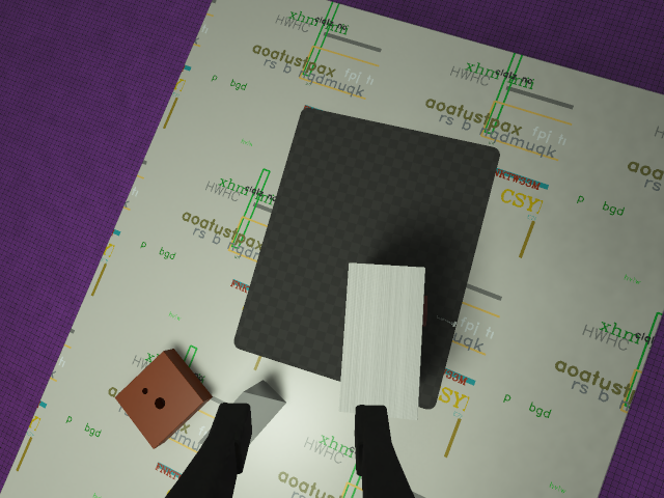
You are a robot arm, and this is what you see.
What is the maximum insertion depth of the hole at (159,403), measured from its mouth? 0.019 m.
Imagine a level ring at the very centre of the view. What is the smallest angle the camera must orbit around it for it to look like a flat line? 79 deg.
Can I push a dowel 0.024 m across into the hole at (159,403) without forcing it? No.
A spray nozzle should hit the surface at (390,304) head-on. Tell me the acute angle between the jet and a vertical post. 0 deg.
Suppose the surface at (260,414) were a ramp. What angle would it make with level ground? 62 deg.
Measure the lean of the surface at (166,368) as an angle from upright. 90 deg.
